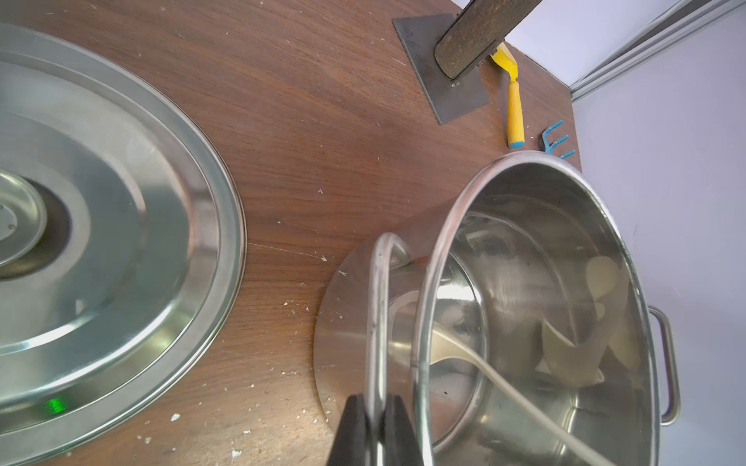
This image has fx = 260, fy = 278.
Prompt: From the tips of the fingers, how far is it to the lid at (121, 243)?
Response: 21.1 cm.

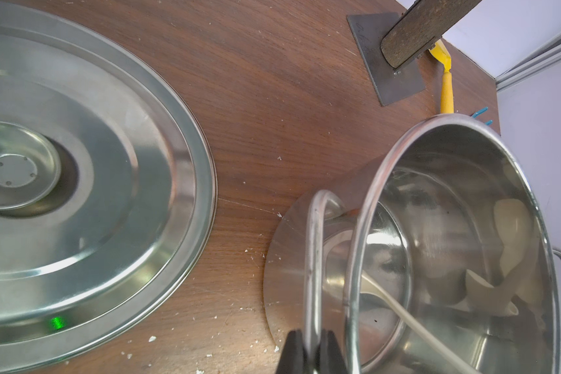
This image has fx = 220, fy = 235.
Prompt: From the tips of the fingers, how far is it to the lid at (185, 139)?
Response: 21.6 cm.

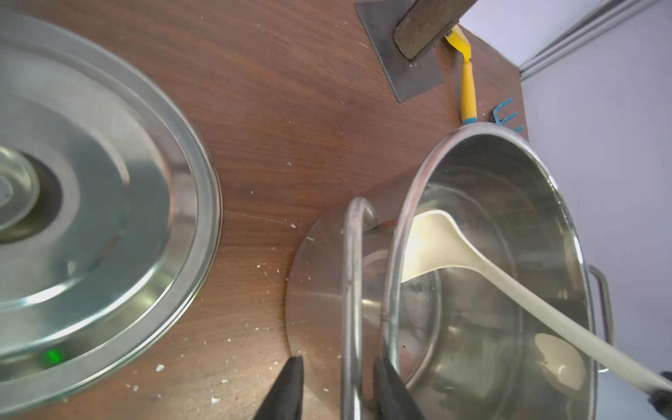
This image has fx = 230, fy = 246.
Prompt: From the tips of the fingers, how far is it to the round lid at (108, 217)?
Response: 21.1 cm.

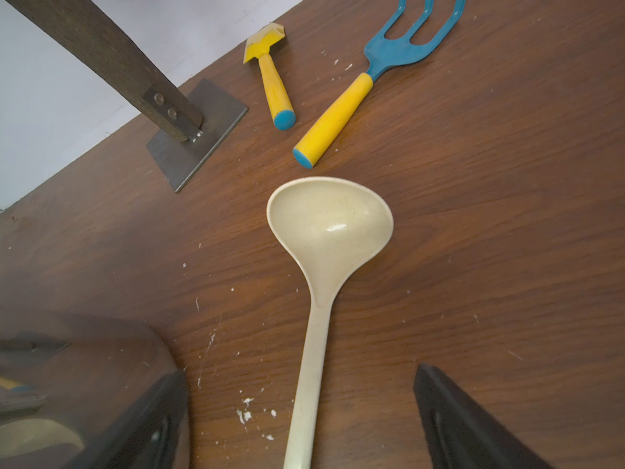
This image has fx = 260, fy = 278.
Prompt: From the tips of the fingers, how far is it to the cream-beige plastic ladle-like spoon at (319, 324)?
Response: 11.1 cm.

